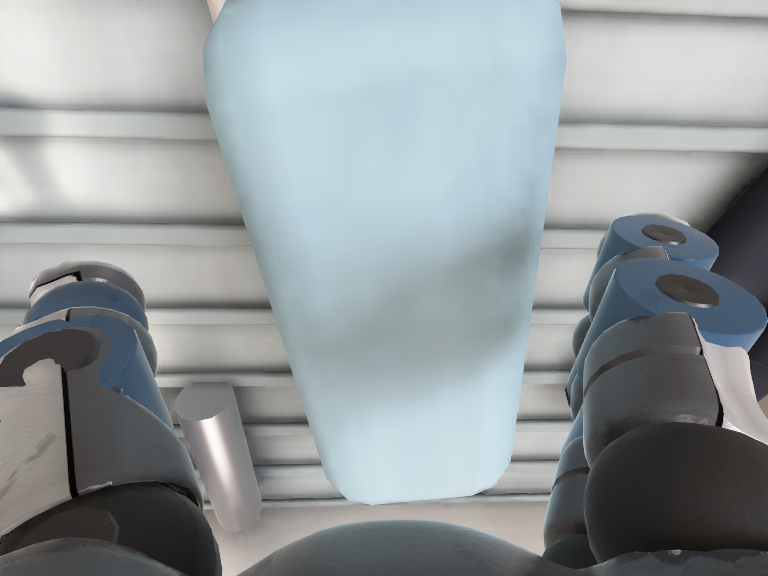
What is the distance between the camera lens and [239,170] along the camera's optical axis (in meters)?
0.123

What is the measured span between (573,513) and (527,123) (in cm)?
9.5

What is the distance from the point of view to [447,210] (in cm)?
12.5

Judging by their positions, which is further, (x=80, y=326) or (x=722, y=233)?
(x=722, y=233)

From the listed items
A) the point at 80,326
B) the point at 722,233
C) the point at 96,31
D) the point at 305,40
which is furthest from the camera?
the point at 722,233

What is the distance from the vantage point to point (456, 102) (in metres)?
0.108

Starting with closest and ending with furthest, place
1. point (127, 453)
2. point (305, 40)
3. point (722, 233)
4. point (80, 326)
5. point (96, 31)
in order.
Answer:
point (127, 453)
point (80, 326)
point (305, 40)
point (96, 31)
point (722, 233)

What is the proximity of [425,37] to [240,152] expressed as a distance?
59 mm

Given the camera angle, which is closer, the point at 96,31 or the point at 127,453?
the point at 127,453

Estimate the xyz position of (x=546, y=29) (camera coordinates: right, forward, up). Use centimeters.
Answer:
(4.2, 10.5, 6.6)

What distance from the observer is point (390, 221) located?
126 millimetres

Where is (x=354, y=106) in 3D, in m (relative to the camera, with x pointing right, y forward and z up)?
(-0.008, 0.107, 0.047)

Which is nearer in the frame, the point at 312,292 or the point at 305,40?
the point at 305,40

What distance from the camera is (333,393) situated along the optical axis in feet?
0.564

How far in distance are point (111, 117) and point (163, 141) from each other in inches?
0.85

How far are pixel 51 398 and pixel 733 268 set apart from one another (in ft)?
0.905

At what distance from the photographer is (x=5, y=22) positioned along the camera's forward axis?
16.6 cm

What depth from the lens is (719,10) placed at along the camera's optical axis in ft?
0.547

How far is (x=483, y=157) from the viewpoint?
116 millimetres

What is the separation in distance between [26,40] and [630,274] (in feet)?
0.775

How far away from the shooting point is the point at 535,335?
0.903ft

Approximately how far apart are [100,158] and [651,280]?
0.230 meters

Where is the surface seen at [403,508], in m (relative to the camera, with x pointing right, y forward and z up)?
(0.018, 0.375, -0.201)
